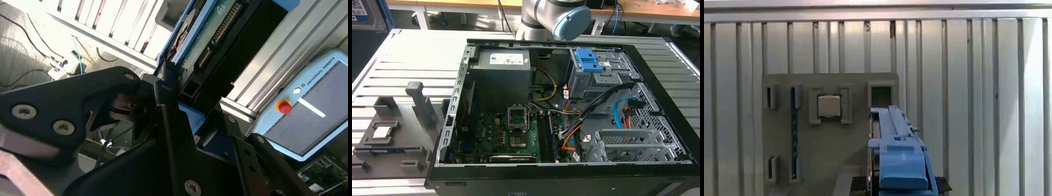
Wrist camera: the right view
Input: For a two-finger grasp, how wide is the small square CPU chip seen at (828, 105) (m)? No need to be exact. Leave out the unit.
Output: 0.03
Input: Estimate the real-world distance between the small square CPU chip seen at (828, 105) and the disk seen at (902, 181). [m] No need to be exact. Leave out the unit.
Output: 0.39
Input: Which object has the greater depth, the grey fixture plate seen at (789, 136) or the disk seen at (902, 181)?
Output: grey fixture plate
